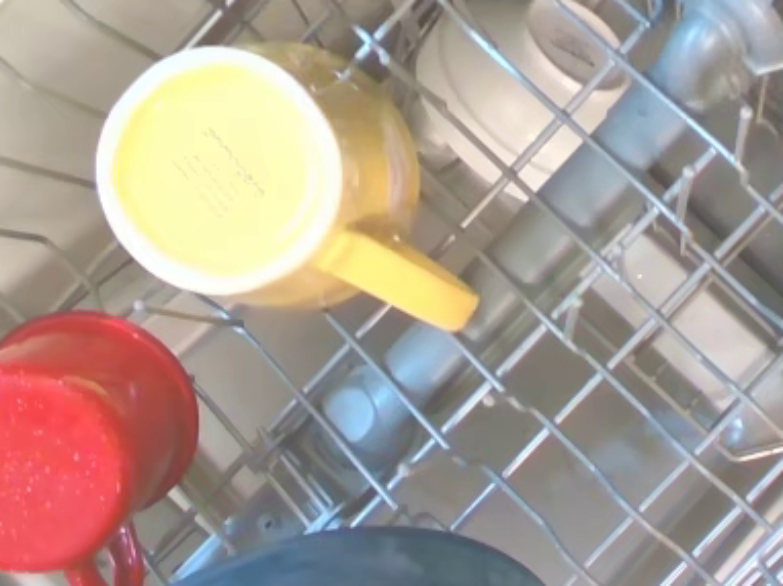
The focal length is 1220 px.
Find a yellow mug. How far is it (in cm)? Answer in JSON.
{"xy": [257, 177], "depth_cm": 40.7}
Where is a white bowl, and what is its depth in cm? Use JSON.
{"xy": [523, 60], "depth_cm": 52.2}
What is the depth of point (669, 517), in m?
0.537
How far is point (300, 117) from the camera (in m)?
0.402
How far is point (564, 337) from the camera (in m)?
0.514
